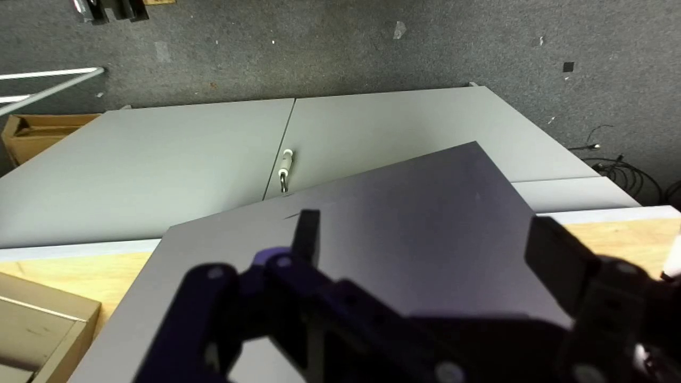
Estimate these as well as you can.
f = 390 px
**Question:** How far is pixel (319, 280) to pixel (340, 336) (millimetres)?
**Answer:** about 21 millimetres

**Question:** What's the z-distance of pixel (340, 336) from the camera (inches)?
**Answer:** about 3.4 inches

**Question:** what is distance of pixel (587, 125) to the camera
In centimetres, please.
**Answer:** about 145.7 centimetres

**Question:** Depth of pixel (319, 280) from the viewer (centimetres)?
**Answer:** about 10.4 centimetres

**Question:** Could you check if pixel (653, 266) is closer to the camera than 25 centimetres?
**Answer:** nope

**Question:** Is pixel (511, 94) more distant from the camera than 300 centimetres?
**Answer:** nope

